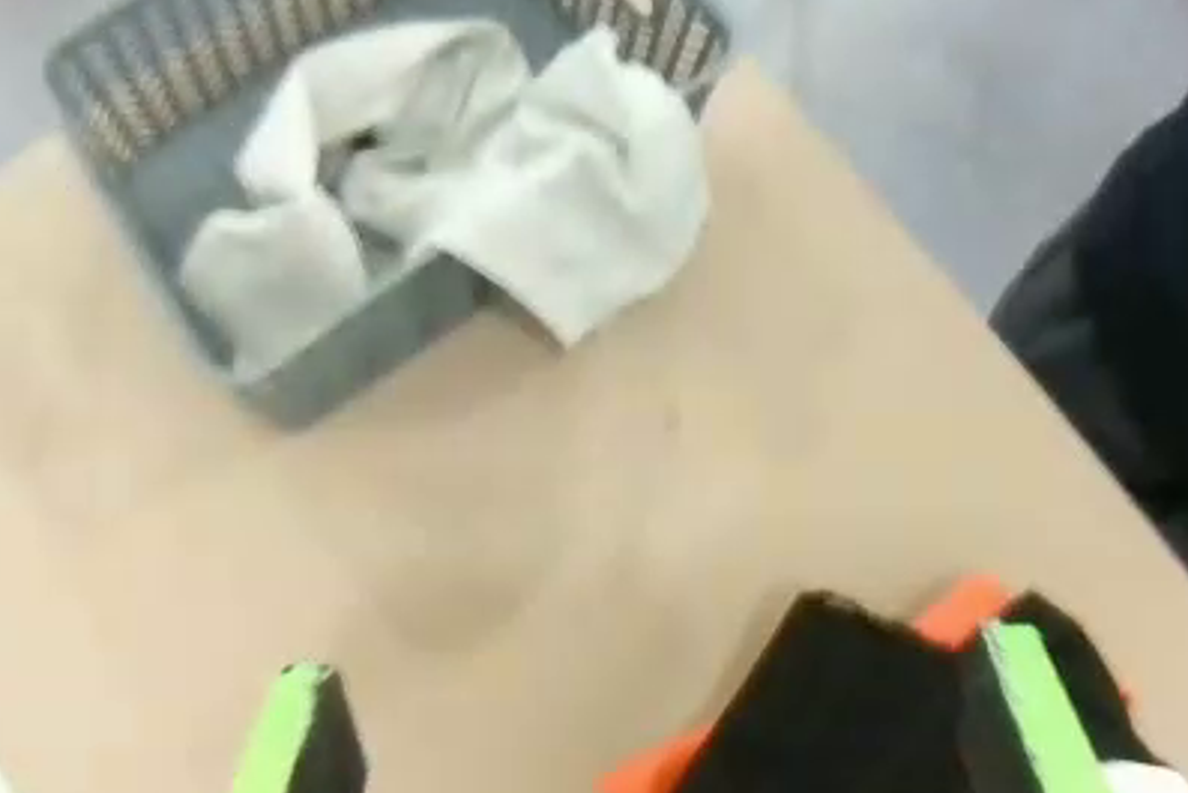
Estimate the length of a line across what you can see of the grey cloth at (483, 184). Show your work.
Actual size ≈ 21.4 cm
Opposite edges: (248, 206), (701, 164)
Apparent size = √((701 - 248)² + (206 - 164)²) = 455 px
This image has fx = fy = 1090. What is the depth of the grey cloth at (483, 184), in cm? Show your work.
Distance = focal length · actual size / apparent size = 1090 · 21.4 / 455 = 51.3 cm
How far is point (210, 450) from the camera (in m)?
0.537
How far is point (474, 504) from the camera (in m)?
0.554
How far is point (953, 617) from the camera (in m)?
0.531
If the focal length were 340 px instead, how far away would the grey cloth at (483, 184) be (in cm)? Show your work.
Distance = focal length · actual size / apparent size = 340 · 21.4 / 455 = 16.0 cm
